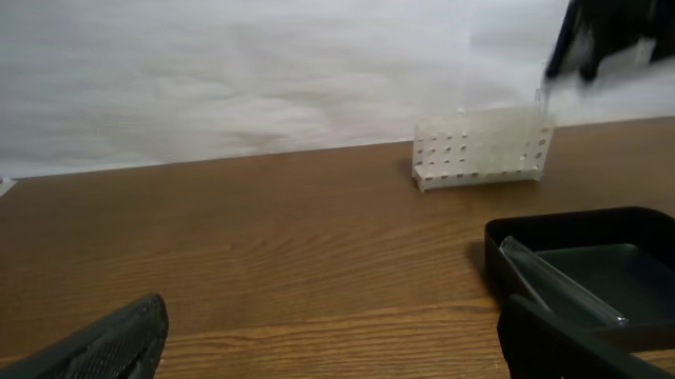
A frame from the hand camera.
Prompt: Please say distance from gripper finger tip until the black tray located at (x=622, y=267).
Response: It's 0.377m.

Prompt: Relative to the TCP, is the white rack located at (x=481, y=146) off to the right? Reply YES or NO.
Response: YES

Prompt: Approach-axis distance from fingertips to the white rack, please.
Response: Something like 0.382m.

